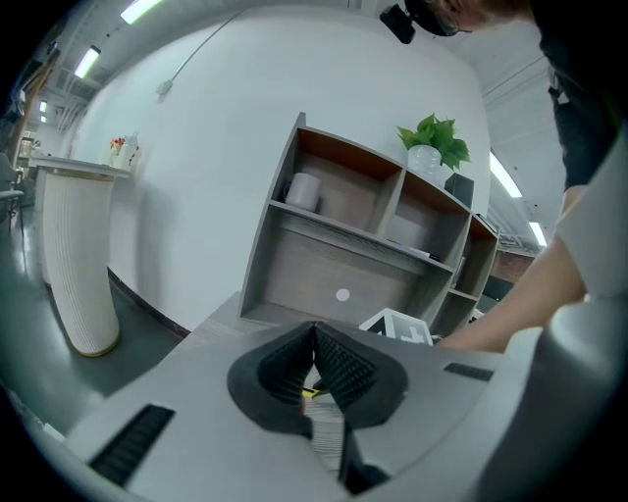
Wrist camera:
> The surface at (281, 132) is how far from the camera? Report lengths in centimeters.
43.9
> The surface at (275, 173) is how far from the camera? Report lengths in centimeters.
32.4
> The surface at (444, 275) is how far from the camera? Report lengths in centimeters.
41.3
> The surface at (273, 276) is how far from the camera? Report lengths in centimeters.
50.4
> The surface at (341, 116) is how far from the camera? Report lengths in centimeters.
42.7
